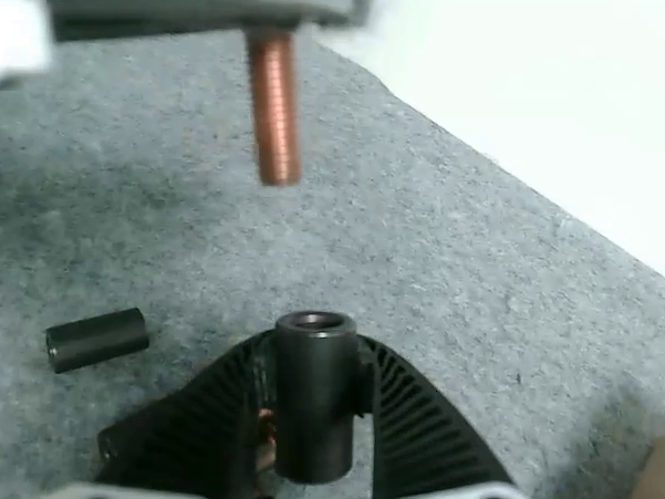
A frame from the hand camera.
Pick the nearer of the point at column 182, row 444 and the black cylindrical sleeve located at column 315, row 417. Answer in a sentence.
Of the point at column 182, row 444 and the black cylindrical sleeve located at column 315, row 417, the camera is closer to the point at column 182, row 444.
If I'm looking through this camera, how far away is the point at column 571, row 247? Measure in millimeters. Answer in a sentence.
The camera is separated from the point at column 571, row 247 by 372mm.
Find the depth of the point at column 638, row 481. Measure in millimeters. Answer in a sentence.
The point at column 638, row 481 is at a depth of 225mm.
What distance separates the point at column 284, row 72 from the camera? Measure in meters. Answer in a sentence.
The distance from the camera to the point at column 284, row 72 is 0.100m.
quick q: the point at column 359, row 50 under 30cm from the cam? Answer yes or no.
no
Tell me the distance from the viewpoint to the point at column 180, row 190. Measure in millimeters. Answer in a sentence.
From the viewpoint of this photo, the point at column 180, row 190 is 281mm away.
